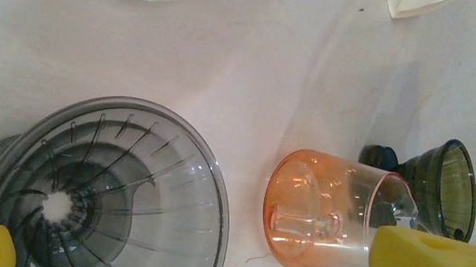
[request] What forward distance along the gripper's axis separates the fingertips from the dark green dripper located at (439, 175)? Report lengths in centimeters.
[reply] roughly 19.9 cm
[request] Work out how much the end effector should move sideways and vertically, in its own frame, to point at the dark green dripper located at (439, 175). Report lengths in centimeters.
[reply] right by 22.8 cm and down by 12.1 cm
